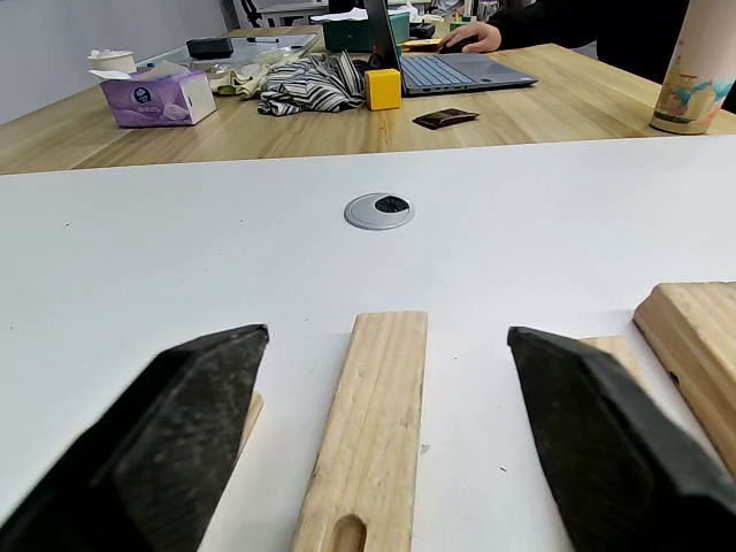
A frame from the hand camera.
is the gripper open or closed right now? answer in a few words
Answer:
it's open
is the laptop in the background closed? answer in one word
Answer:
no
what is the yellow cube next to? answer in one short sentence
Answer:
the yellow cube is next to the laptop.
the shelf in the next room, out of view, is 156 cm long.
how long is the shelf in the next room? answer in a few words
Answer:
156 cm long
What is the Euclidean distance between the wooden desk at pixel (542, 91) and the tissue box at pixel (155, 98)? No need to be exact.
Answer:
23 in
